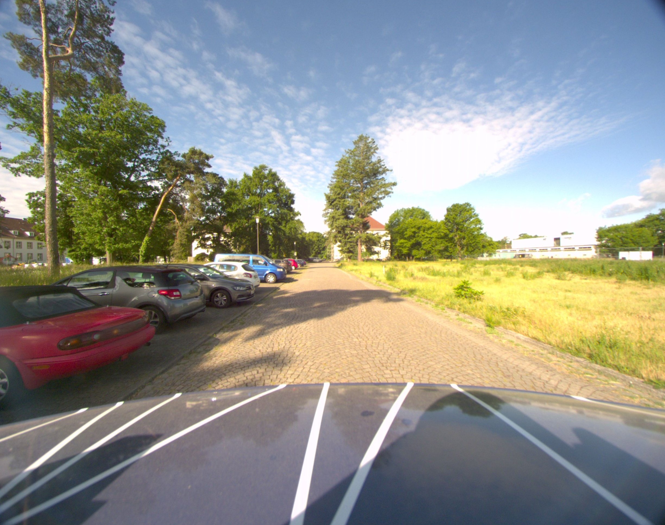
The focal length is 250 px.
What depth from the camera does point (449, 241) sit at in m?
46.8

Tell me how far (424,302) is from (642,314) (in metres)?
5.36

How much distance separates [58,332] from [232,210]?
6664cm

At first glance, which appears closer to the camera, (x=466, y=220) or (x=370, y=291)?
(x=370, y=291)

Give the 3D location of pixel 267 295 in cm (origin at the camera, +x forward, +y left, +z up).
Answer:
(1160, 307, -157)

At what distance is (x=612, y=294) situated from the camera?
32.8 feet

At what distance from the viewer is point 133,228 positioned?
3725cm

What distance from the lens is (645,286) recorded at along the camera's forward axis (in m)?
11.4

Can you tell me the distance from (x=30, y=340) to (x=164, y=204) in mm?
43293

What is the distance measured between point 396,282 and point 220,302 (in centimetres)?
929

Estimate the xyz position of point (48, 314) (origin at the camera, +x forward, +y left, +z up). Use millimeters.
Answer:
(3405, 3992, -731)

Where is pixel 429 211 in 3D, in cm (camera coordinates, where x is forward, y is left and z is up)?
(7729, -2997, 1591)

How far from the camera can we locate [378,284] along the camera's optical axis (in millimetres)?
15489

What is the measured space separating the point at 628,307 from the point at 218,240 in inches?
2281

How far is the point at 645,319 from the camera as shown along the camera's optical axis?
20.5 ft

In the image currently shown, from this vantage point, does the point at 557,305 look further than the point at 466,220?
No

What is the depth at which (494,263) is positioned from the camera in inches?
1384

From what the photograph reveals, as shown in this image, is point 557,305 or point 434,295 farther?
point 434,295

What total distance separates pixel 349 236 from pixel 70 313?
54633 mm

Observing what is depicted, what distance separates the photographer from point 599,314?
6.91m

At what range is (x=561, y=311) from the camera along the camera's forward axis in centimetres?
681

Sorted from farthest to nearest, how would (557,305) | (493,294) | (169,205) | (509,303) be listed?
1. (169,205)
2. (493,294)
3. (509,303)
4. (557,305)

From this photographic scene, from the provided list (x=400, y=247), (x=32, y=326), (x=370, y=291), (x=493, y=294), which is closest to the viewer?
(x=32, y=326)
